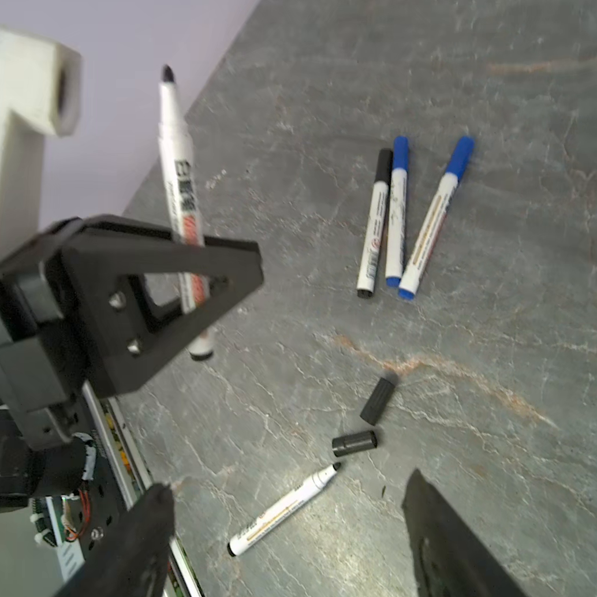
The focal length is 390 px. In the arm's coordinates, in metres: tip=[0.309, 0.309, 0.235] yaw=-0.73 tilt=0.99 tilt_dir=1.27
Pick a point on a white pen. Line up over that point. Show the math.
White pen: at (292, 502)
Spot straight below the gripper: (457, 472)
Offset right in the image ~ -0.129 m
Offset up in the image ~ -0.021 m
Image right, in the arm's axes = (cos(yaw), sin(yaw)) = (cos(-0.73), sin(-0.73)) = (0.745, -0.667)
Image up, in the arm's axes = (-sin(yaw), cos(yaw)) = (0.667, 0.745)
Move = offset right * image right + offset up * image up = -0.129 * (0.745, -0.667) + (-0.021) * (0.667, 0.745) = (-0.110, 0.070) m
Target = tip + move = (0.309, 0.309) + (-0.110, 0.070) = (0.199, 0.379) m
Length of the move = sqrt((-0.110)**2 + 0.070**2) = 0.130 m
Lined up to begin with (within 0.02 m)? 0.130 >= 0.02, so no
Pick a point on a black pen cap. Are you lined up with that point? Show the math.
Black pen cap: at (384, 388)
Spot straight below the gripper: (457, 472)
Offset right in the image ~ -0.044 m
Offset up in the image ~ 0.056 m
Image right, in the arm's axes = (cos(yaw), sin(yaw)) = (cos(-0.73), sin(-0.73)) = (0.745, -0.667)
Image up, in the arm's axes = (-sin(yaw), cos(yaw)) = (0.667, 0.745)
Move = offset right * image right + offset up * image up = -0.044 * (0.745, -0.667) + 0.056 * (0.667, 0.745) = (0.005, 0.071) m
Target = tip + move = (0.309, 0.309) + (0.005, 0.071) = (0.314, 0.380) m
Length of the move = sqrt(0.005**2 + 0.071**2) = 0.071 m
Lined up (within 0.02 m)? 0.071 >= 0.02, so no
